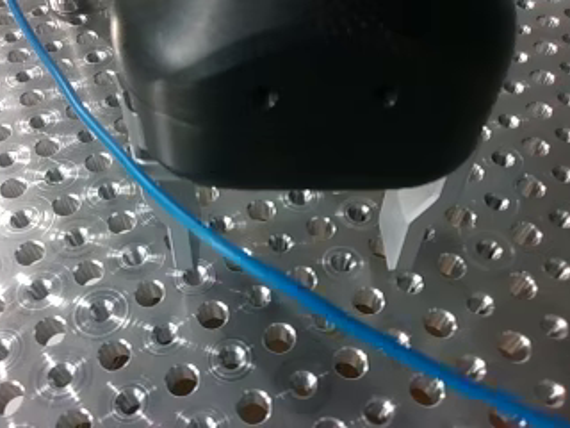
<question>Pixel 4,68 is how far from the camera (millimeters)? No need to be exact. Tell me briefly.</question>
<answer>Pixel 4,68 is at a depth of 214 mm.</answer>
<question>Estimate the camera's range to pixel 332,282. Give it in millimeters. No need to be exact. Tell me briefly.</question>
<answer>Pixel 332,282 has a depth from the camera of 161 mm.</answer>
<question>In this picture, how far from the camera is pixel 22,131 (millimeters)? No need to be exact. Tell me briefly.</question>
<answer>The distance between the lens and pixel 22,131 is 194 mm.</answer>
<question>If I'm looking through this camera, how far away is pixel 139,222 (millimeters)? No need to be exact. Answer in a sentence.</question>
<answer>From the look of it, pixel 139,222 is 172 mm from the camera.</answer>
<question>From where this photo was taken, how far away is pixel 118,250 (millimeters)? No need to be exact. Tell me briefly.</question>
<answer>Along the camera's viewing axis, pixel 118,250 is 164 mm out.</answer>
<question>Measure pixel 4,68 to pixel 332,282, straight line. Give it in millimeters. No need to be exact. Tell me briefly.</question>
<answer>Pixel 4,68 and pixel 332,282 are 158 mm apart.</answer>
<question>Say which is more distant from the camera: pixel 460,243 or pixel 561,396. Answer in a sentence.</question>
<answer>Checking pixel 460,243 against pixel 561,396, the farther from the camera turns out to be pixel 460,243.</answer>
